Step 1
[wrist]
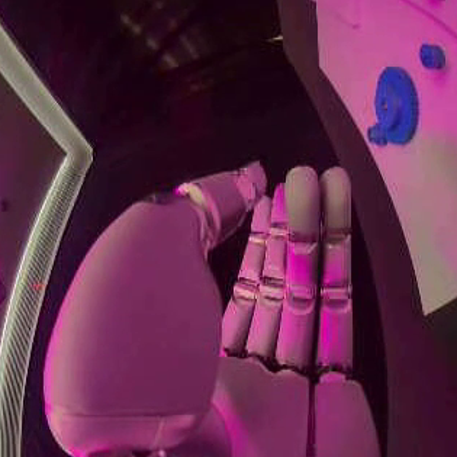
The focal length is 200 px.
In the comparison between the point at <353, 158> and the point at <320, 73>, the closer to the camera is the point at <353, 158>.
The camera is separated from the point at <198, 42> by 93.3cm.
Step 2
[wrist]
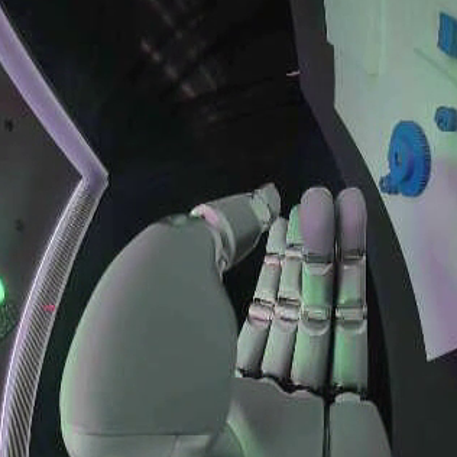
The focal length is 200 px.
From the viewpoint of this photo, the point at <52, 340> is 104.2cm away.
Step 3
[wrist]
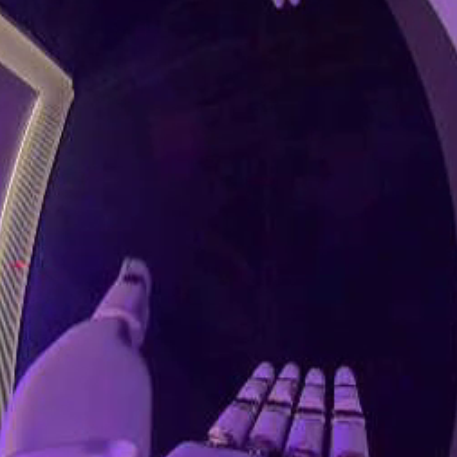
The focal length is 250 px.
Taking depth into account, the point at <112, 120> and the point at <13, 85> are 83.1cm apart.
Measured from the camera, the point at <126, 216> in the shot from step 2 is 118.0cm away.
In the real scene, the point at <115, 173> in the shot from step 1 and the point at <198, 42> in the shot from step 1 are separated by 84.0cm, point to point.
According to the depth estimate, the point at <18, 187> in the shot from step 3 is 117.5cm from the camera.
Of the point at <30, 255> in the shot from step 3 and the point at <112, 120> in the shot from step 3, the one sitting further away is the point at <30, 255> in the shot from step 3.
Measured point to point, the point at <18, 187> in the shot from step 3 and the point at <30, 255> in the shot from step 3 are 36.0cm apart.
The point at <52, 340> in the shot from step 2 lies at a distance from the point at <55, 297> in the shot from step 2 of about 28.2cm.
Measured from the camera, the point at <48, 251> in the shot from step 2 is 111.8cm away.
